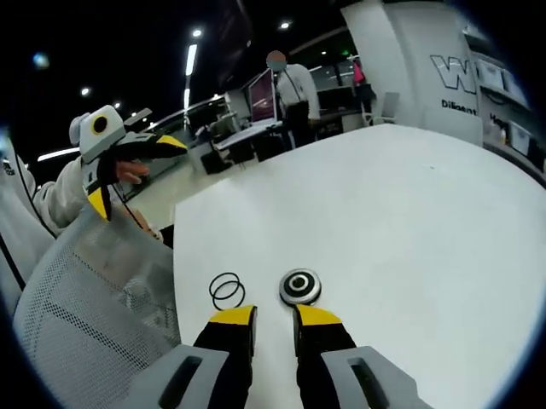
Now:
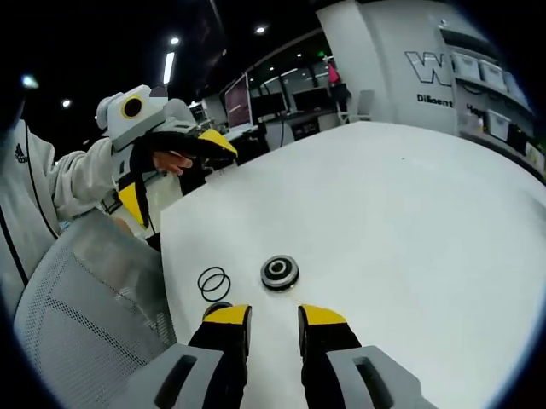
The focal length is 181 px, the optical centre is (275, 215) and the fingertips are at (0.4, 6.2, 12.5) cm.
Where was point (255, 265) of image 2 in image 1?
[272, 273]
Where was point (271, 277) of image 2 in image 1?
[292, 293]
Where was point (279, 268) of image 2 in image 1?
[300, 284]
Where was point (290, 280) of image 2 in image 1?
[311, 298]
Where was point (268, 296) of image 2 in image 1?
[284, 310]
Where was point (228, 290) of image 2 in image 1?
[242, 300]
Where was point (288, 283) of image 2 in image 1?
[310, 300]
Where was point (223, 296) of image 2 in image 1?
[237, 305]
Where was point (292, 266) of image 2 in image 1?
[314, 281]
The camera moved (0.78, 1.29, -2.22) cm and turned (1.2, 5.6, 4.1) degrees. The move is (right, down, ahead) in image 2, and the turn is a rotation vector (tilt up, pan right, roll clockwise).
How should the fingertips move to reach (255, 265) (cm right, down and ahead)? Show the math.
Same point in image 1: (272, 273)
Lens distortion: too large to triangulate
Depth by eye: about 22.9 cm
Right of the camera: about -2.6 cm
Down from the camera: about 6.5 cm
Offset = (right, down, depth) - fingertips = (-2.6, 6.5, 22.9) - (0.4, 6.2, 12.5) = (-3.0, 0.3, 10.4) cm
If I closed now, would that point be between the fingertips? no
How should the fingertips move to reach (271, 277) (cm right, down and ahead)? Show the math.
Same point in image 1: (292, 293)
Lens distortion: too large to triangulate
Depth by eye: about 18.3 cm
Right of the camera: about -0.4 cm
Down from the camera: about 6.5 cm
Offset = (right, down, depth) - fingertips = (-0.4, 6.5, 18.3) - (0.4, 6.2, 12.5) = (-0.8, 0.3, 5.8) cm
If I closed now, would that point be between the fingertips? no
